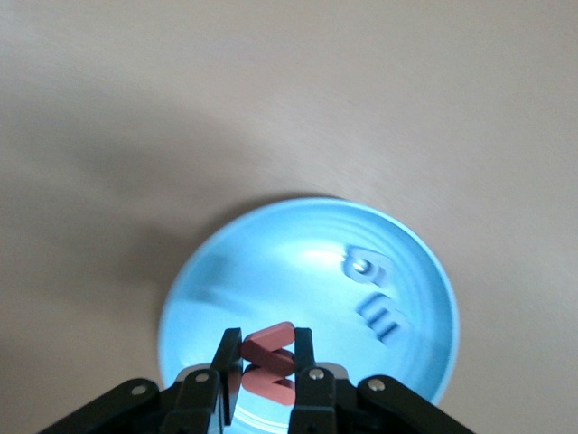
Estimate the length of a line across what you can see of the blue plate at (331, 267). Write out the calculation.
Actual size ≈ 18.4 cm
Edge pixels: (173, 287), (455, 305)
Size in the image = √((455 - 173)² + (305 - 287)²) = 283 px
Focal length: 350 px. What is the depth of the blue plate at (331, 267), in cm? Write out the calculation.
Depth = focal length · actual size / size in the image = 350 · 18.4 / 283 = 22.8 cm
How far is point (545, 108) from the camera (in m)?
0.248
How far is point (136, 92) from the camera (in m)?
0.215
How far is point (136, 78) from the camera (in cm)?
21.4
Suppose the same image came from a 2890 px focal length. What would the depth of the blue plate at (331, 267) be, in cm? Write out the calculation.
Depth = focal length · actual size / size in the image = 2890 · 18.4 / 283 = 187.9 cm
